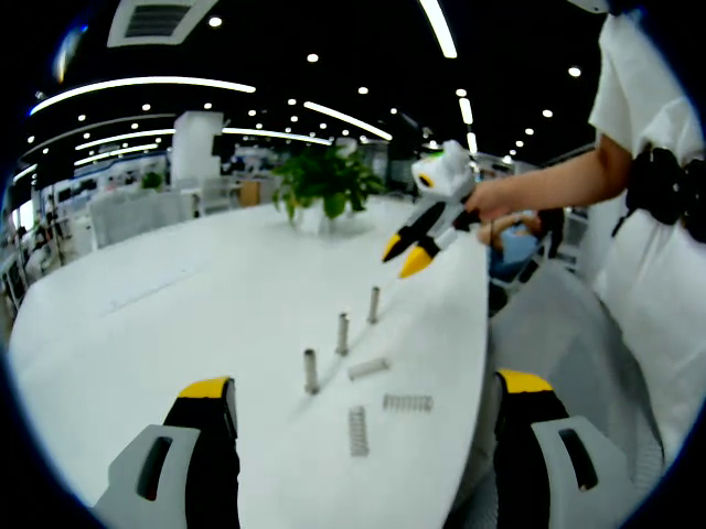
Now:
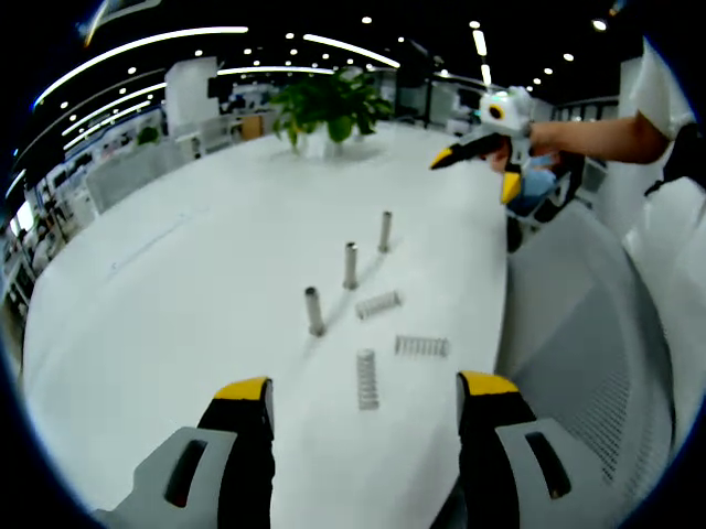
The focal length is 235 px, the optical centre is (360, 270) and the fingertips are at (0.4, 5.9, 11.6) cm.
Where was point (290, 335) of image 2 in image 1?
[286, 392]
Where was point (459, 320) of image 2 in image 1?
[442, 380]
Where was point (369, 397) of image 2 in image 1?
[360, 446]
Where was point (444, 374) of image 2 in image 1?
[427, 426]
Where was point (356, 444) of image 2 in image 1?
[348, 487]
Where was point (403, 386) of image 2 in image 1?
[390, 437]
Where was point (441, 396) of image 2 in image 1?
[426, 445]
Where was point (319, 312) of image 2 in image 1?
[315, 372]
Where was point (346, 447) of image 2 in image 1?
[339, 490]
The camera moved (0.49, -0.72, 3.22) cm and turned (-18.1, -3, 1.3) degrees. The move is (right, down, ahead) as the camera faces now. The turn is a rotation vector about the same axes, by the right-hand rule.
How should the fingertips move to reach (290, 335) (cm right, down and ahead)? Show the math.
In image 1: (286, 392)
Lens distortion: too large to triangulate
Depth ≈ 21.8 cm
Right of the camera ≈ -6.9 cm
Down from the camera ≈ 6.5 cm
From the fingertips = (right, down, depth) − fingertips = (-6.9, 6.5, 21.8) − (0.4, 5.9, 11.6) = (-7.3, 0.6, 10.2) cm
Between the fingers? no
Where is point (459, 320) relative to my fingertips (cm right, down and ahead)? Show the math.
In image 1: (442, 380)
Lens distortion: too large to triangulate
Depth ≈ 24.2 cm
Right of the camera ≈ 11.1 cm
Down from the camera ≈ 5.6 cm
From the fingertips = (right, down, depth) − fingertips = (11.1, 5.6, 24.2) − (0.4, 5.9, 11.6) = (10.7, -0.3, 12.6) cm
Between the fingers? no
